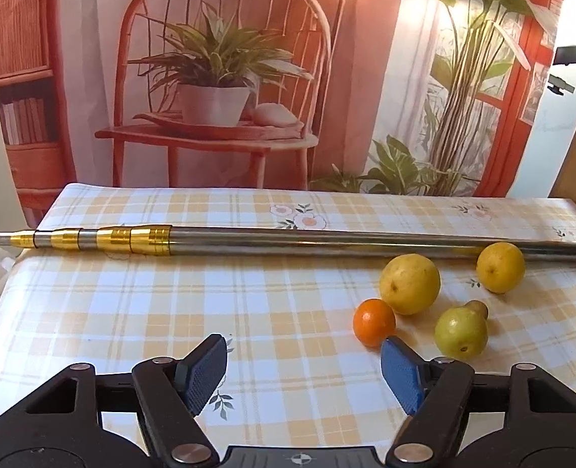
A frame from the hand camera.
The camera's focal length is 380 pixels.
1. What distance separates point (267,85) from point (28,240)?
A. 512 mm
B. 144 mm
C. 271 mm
A
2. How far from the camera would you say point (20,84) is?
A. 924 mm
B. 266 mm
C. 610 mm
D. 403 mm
C
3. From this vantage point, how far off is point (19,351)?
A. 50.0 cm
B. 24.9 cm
B
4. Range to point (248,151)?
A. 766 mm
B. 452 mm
A
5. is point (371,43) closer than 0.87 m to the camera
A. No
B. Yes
B
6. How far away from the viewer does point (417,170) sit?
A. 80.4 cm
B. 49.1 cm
A
